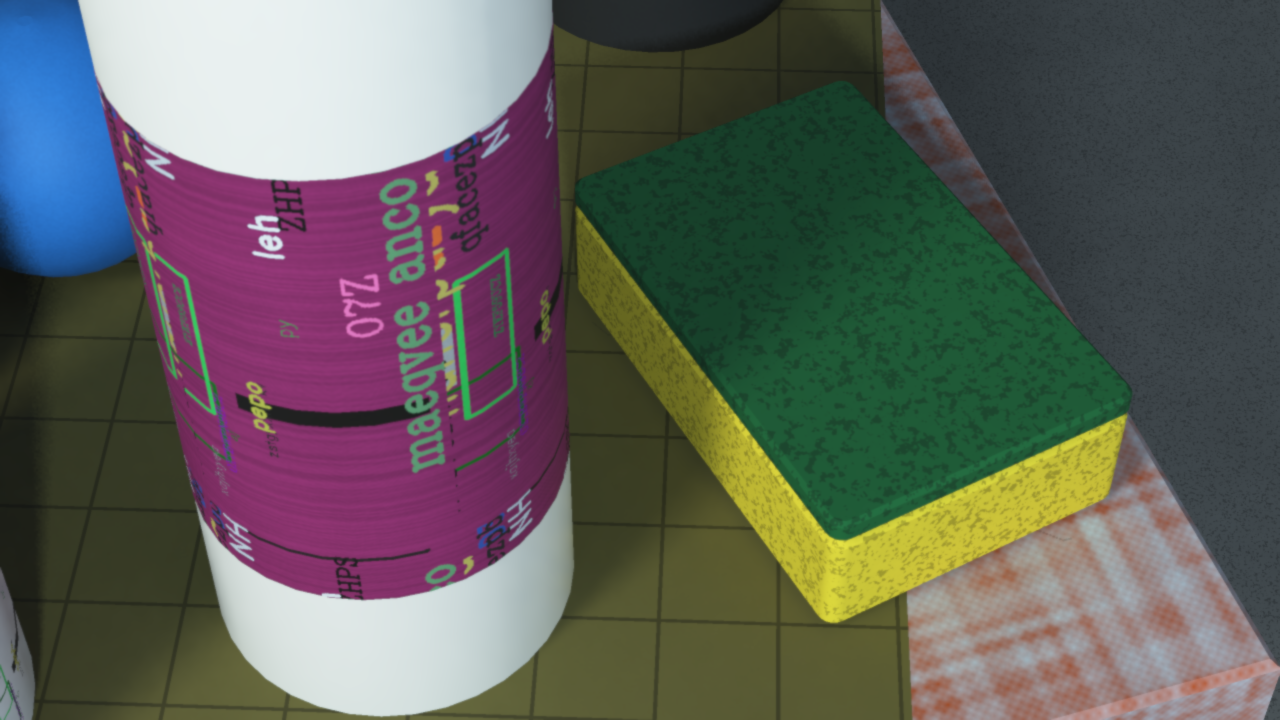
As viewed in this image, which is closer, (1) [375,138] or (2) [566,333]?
(1) [375,138]

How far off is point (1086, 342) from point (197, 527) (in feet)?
0.640

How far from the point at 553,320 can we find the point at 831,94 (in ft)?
0.477

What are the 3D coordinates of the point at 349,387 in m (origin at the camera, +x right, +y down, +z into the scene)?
(-0.050, 0.005, 0.396)

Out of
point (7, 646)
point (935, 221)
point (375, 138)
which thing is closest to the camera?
point (375, 138)

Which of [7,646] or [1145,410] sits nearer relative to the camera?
[7,646]

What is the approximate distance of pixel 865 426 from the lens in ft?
1.564

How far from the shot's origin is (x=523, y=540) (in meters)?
0.451

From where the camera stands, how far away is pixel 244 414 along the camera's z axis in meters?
0.408

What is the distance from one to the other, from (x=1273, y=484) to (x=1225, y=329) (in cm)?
11.9

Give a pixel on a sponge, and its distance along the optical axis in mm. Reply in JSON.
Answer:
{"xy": [847, 347], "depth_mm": 491}

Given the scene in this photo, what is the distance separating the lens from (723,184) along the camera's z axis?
0.524 meters

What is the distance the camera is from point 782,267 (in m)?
0.507

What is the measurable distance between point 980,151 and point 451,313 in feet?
3.755

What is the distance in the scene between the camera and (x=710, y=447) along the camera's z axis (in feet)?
1.662

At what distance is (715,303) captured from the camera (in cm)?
50.0

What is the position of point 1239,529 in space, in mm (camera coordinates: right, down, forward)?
(334, 94, 1295)

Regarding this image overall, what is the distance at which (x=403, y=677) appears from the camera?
46.2 cm
